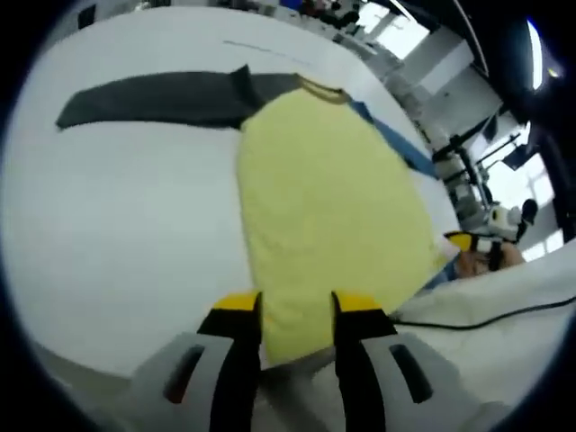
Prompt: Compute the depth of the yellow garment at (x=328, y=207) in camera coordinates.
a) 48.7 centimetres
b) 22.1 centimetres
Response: b) 22.1 centimetres

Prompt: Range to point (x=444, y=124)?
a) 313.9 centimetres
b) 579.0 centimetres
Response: a) 313.9 centimetres

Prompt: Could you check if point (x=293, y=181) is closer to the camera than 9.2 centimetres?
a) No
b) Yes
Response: a) No

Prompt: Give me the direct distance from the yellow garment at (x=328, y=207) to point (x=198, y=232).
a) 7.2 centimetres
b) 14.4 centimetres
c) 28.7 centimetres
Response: b) 14.4 centimetres

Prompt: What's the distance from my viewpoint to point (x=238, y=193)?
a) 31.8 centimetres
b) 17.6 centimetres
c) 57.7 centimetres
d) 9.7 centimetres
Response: b) 17.6 centimetres

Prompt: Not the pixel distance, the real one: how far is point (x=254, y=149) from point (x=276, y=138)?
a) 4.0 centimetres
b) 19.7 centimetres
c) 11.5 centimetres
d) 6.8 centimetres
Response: a) 4.0 centimetres

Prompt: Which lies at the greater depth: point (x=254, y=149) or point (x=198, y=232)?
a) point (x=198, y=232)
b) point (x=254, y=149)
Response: b) point (x=254, y=149)

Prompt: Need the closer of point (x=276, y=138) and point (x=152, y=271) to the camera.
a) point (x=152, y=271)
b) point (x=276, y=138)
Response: a) point (x=152, y=271)

